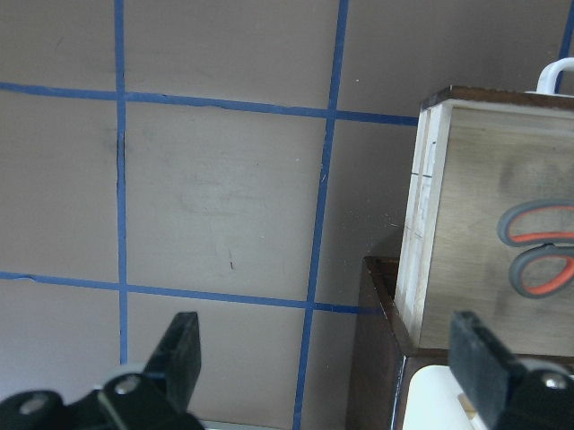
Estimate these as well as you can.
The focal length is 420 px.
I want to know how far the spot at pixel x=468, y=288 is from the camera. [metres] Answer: About 0.382 m.
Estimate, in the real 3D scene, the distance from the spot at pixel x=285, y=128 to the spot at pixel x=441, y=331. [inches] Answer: About 10.5 in.
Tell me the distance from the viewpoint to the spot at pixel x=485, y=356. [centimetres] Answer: About 11.4 cm.
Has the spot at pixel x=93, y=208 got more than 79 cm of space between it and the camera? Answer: No.
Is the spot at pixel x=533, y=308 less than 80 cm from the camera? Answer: Yes.
